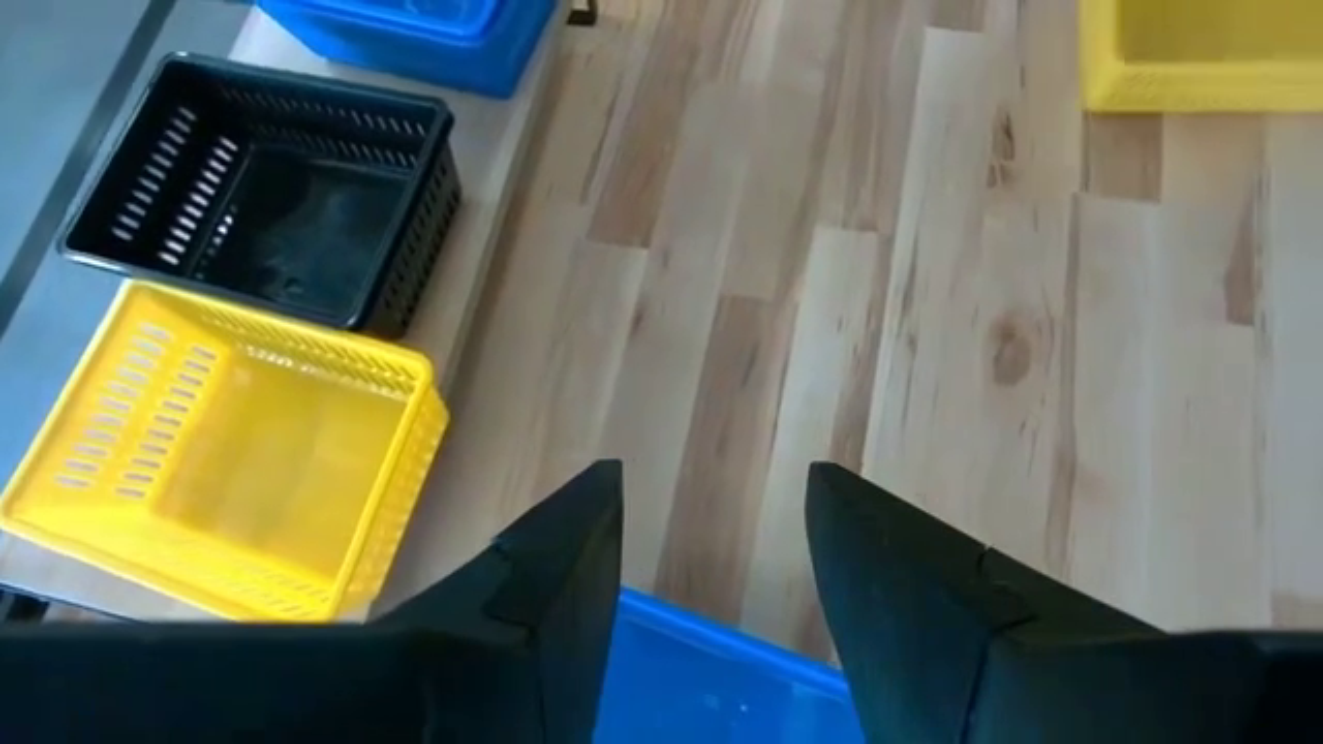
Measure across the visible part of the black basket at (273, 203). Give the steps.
True span ≈ 15.8 cm
Opposite edges: (118, 146), (447, 228)
Span in pixels = √((447 - 118)² + (228 - 146)²) = 339 px
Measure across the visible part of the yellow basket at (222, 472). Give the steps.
True span ≈ 16.9 cm
Opposite edges: (68, 386), (405, 518)
Span in pixels = √((405 - 68)² + (518 - 386)²) = 362 px
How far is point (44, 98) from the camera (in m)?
1.615
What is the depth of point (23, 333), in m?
1.423
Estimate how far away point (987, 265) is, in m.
0.361
